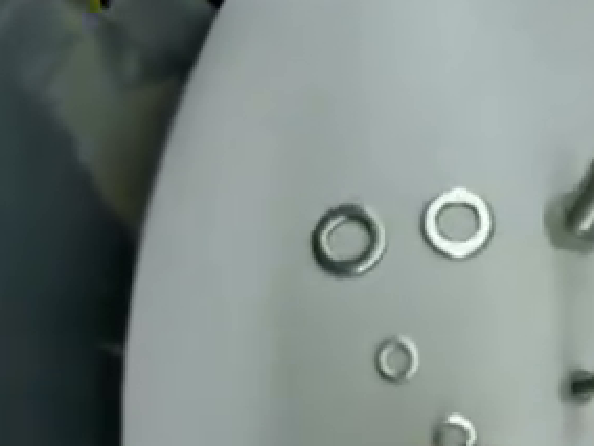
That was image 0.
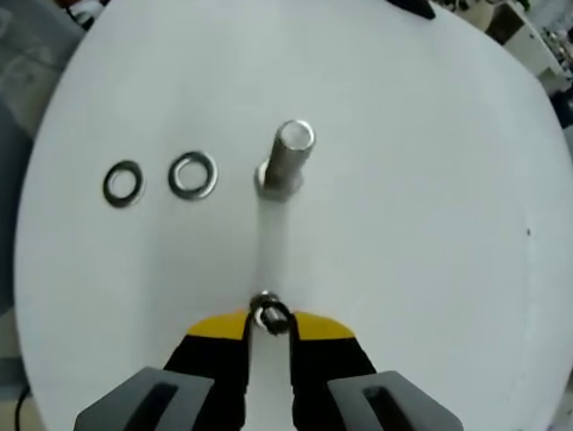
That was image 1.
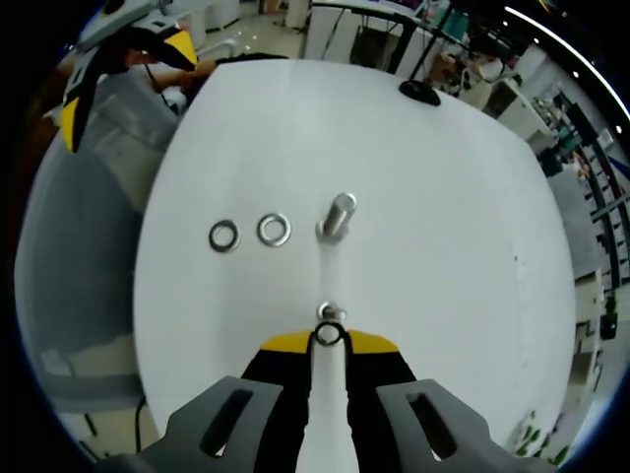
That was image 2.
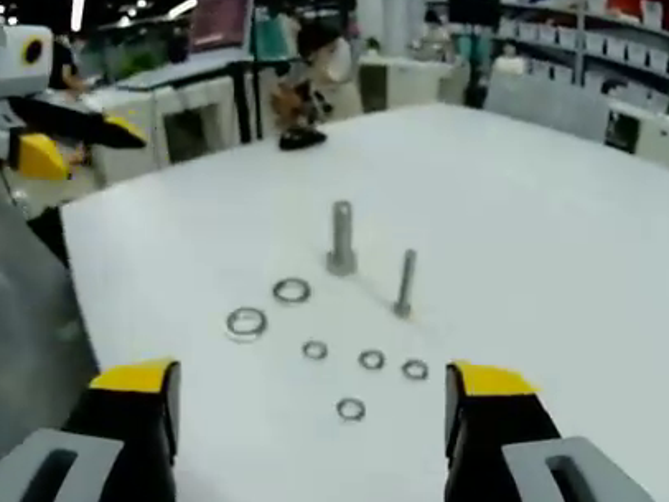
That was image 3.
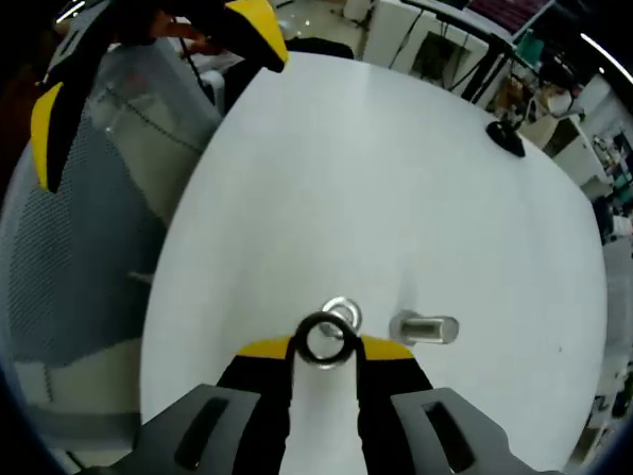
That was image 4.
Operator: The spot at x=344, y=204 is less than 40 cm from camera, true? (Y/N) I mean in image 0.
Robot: Y
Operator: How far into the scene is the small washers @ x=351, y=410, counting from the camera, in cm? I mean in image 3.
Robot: 21.1
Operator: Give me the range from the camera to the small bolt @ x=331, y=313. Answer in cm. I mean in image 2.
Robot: 18.9
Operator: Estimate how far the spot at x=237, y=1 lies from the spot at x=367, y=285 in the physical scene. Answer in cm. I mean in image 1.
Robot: 32.4
